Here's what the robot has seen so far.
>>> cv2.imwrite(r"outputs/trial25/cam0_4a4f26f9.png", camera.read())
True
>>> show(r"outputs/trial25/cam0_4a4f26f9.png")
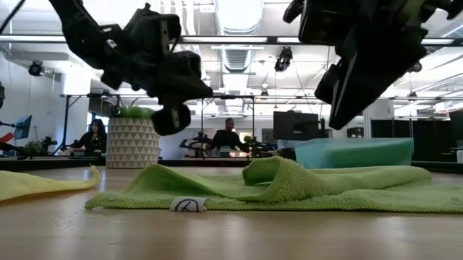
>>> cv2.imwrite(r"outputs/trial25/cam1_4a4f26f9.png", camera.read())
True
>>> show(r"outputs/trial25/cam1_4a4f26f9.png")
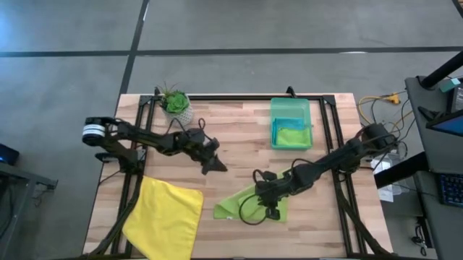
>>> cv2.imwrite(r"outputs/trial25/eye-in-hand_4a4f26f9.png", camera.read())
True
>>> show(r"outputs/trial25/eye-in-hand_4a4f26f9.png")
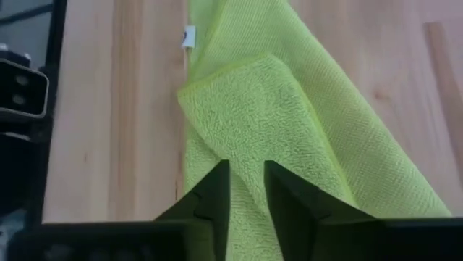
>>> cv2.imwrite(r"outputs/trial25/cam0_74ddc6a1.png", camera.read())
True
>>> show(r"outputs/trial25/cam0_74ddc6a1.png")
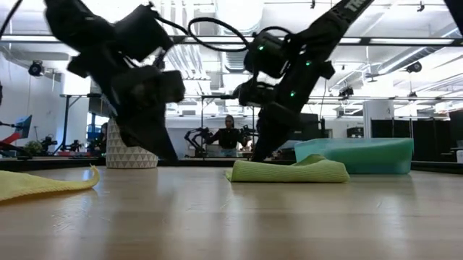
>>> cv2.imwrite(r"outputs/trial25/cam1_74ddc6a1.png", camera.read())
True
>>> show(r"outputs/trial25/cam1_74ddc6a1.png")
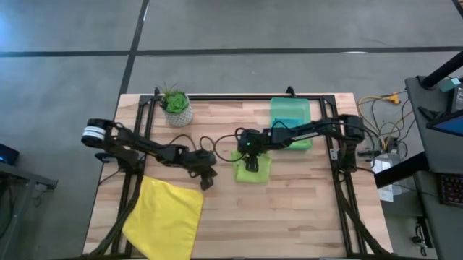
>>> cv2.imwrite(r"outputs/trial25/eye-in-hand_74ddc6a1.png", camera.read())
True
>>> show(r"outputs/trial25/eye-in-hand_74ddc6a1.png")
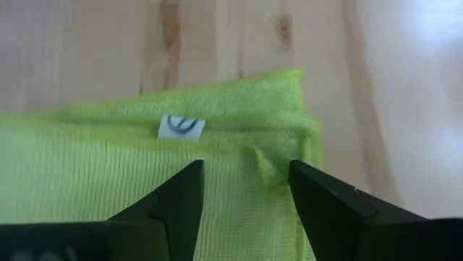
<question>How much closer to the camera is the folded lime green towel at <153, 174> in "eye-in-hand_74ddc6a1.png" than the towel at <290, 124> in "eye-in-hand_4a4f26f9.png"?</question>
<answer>0.052 m</answer>
